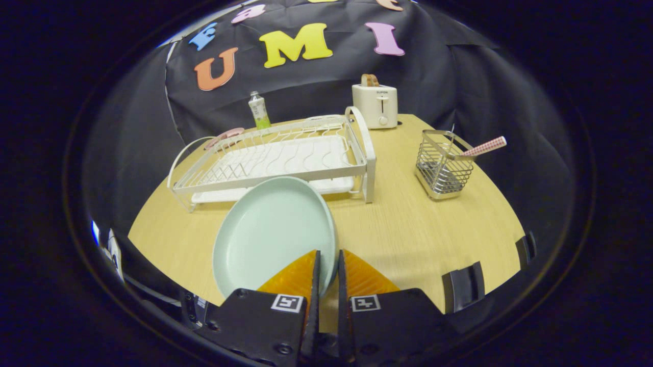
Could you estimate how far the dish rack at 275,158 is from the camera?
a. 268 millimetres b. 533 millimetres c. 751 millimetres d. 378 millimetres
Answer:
d
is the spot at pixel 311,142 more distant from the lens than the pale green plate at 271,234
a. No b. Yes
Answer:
b
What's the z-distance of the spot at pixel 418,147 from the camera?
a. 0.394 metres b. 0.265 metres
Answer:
a
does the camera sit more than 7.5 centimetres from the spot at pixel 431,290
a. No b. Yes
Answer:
b
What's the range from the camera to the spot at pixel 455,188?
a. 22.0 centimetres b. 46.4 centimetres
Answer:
a
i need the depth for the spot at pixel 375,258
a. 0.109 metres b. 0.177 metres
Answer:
b
